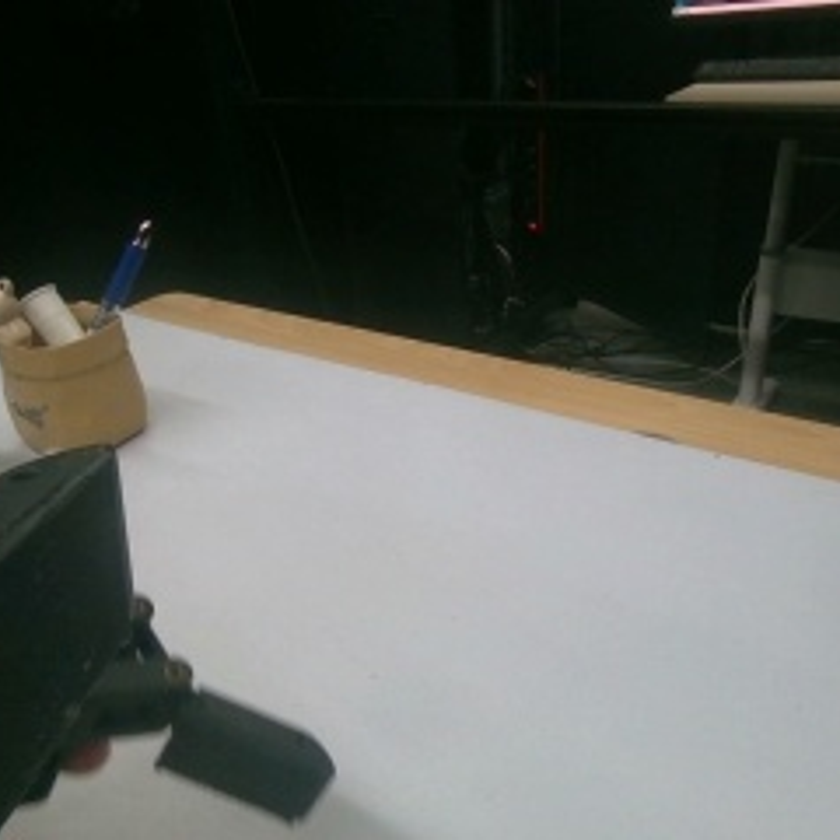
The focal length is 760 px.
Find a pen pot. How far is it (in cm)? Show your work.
Pixel: (71, 383)
Edges: (10, 403), (136, 377)
Size in pixels = sqrt((136 - 10)^2 + (403 - 377)^2) = 129 px
Actual size: about 7.4 cm
Depth = focal length * actual size / size in pixels = 760 * 7.4 / 129 = 43.6 cm
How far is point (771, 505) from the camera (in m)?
0.380
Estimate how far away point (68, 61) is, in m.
1.099
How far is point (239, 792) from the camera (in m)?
0.190
